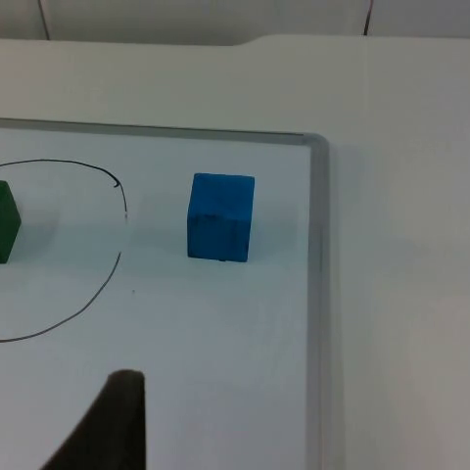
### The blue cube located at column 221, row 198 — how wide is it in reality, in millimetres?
47 millimetres

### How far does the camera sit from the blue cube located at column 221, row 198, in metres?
0.455 metres

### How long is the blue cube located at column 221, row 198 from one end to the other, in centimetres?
6.7 centimetres

